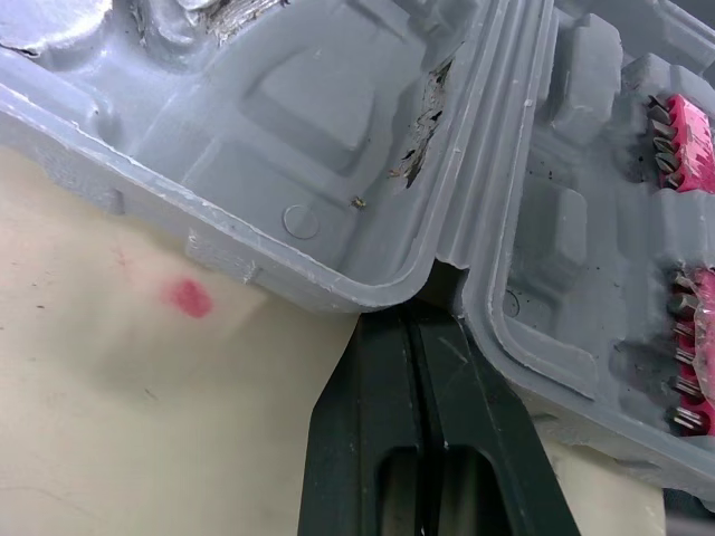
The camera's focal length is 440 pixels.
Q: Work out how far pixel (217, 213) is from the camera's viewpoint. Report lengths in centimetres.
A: Depth: 7.4 centimetres.
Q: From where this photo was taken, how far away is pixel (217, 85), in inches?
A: Roughly 4.1 inches.
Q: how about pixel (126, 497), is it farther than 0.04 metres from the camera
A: yes
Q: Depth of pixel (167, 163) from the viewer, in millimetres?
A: Roughly 94 millimetres from the viewpoint.
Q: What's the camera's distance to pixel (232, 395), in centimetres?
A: 8.4 centimetres.
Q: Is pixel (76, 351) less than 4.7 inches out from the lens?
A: yes
